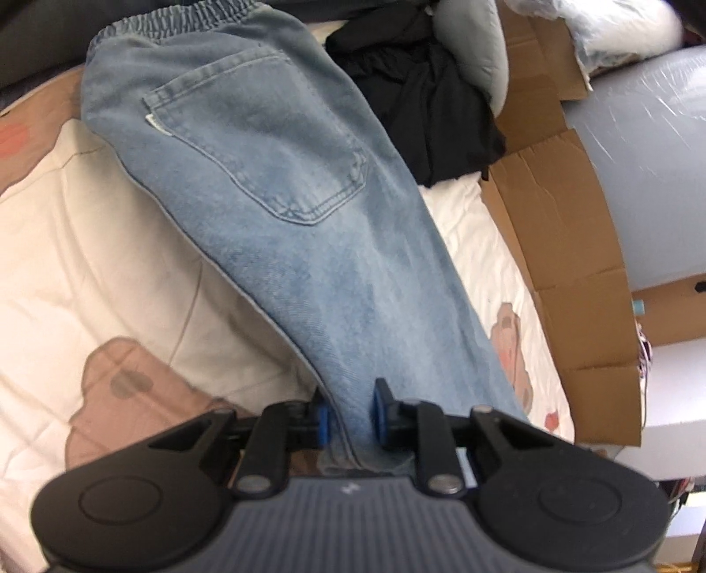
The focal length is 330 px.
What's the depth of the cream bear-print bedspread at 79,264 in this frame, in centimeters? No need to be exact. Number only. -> 13
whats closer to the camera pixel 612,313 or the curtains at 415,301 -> no curtains visible
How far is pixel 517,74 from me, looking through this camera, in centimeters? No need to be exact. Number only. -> 42
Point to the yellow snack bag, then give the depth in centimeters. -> not in this picture
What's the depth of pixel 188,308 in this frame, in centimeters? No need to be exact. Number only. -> 18
